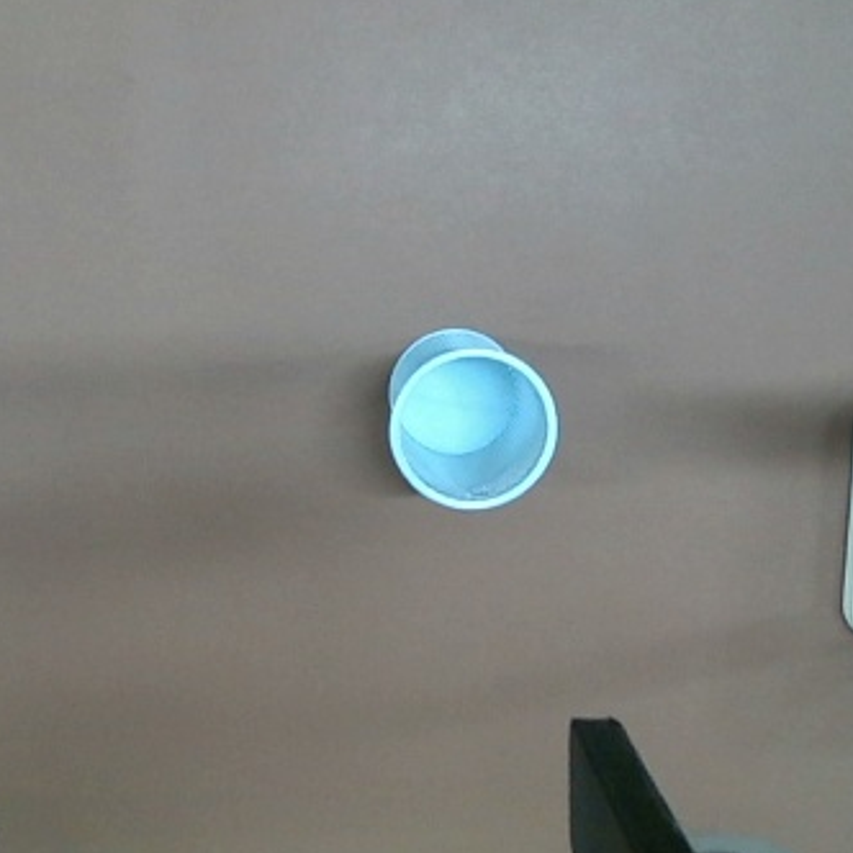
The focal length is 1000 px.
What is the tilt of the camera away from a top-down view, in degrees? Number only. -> 13
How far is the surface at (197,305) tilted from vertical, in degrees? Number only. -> 90
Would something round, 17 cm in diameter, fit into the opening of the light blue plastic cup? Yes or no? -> no
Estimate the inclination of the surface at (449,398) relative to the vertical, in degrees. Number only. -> 86
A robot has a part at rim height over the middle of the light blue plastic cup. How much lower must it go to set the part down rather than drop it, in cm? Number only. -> 9
